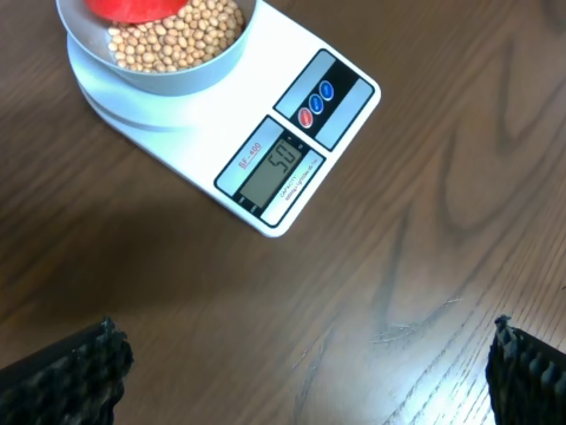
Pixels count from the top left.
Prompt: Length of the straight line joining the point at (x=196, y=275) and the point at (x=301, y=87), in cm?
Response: about 16.1 cm

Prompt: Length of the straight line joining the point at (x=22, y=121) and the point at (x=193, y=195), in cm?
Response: about 14.0 cm

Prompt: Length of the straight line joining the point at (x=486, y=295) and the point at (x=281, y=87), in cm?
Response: about 22.5 cm

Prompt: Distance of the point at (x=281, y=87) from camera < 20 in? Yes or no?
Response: yes

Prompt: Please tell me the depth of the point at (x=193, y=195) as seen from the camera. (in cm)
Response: about 29.4 cm

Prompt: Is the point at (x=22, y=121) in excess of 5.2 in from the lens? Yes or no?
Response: yes

